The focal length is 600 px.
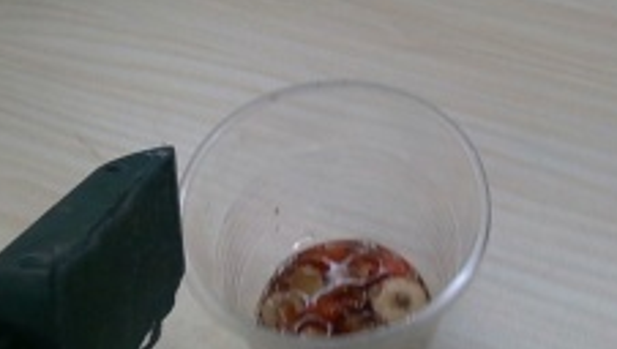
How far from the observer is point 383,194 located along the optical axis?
0.562 feet

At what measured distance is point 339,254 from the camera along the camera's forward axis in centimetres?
18.7

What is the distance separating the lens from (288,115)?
0.15 meters

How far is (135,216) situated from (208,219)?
6.3 cm

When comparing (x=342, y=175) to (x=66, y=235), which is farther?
(x=342, y=175)

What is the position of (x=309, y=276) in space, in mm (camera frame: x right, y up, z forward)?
(1, -31, 185)

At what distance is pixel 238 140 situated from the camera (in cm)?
14.7

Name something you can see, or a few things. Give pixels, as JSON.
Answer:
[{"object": "clear plastic cup", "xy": [334, 246]}]

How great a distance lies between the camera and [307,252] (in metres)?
0.19

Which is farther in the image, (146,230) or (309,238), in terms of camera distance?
(309,238)

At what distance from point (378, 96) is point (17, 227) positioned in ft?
0.58

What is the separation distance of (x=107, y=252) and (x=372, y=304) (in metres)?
0.12

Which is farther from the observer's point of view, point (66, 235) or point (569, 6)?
point (569, 6)

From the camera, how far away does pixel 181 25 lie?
1.078 feet

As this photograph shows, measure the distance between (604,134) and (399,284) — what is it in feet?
0.45

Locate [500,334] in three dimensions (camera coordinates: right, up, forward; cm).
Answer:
(6.7, -5.5, 20.4)

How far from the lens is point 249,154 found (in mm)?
151

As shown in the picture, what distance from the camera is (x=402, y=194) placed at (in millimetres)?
167
